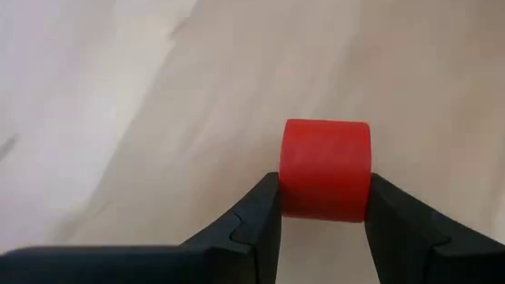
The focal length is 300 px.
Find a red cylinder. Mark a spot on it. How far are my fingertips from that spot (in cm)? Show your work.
Where the fingertips would meet: at (320, 191), depth ≈ 11.0 cm
Red cylinder: at (325, 150), depth ≈ 9.3 cm
Ahead = object depth - fingertip depth = 9.3 - 11.0 = -1.7 cm
Right of the fingertips ≈ 0.0 cm
Down from the fingertips ≈ -1.6 cm
Distance = sqrt(ahead^2 + right^2 + down^2) = sqrt((-1.7)^2 + 0.0^2 + (-1.6)^2) = 2.3 cm
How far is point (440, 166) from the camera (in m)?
0.15
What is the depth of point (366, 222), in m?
0.10
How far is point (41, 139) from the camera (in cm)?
11.8
